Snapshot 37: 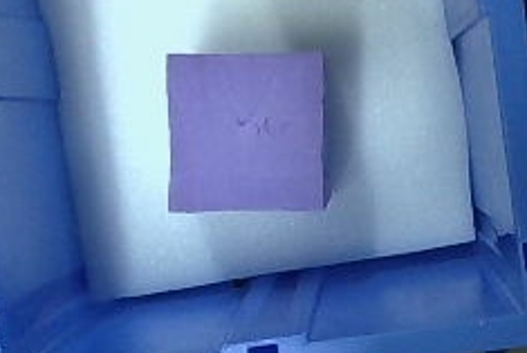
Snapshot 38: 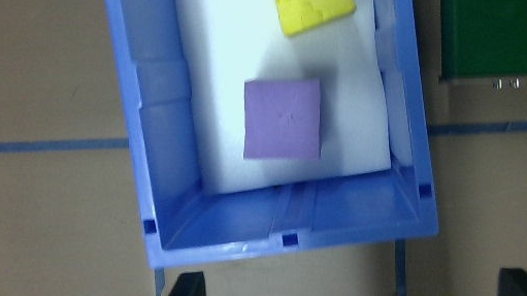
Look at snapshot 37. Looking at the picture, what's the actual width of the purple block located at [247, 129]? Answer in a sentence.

Measured across, the purple block located at [247, 129] comes to 5.8 centimetres.

